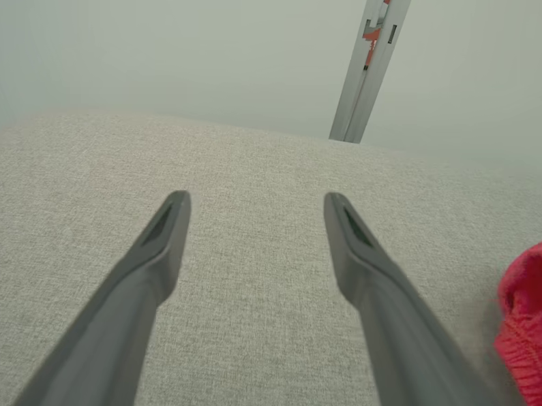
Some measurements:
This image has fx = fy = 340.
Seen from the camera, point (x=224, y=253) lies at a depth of 9.9 inches.
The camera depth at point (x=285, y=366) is 7.8 inches.
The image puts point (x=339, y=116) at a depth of 29.8 inches.
